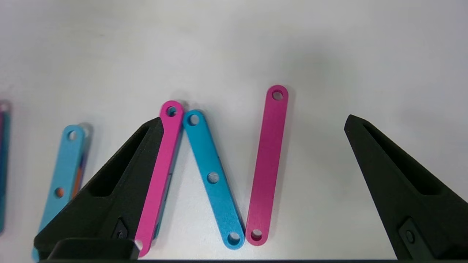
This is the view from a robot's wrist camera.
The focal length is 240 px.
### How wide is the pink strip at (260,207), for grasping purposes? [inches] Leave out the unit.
0.7

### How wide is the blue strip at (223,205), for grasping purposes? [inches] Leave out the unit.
0.7

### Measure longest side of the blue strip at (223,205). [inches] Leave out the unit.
4.6

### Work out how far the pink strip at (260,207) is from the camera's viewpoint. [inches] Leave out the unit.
7.3

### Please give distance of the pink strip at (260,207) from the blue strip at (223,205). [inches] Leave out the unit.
1.2

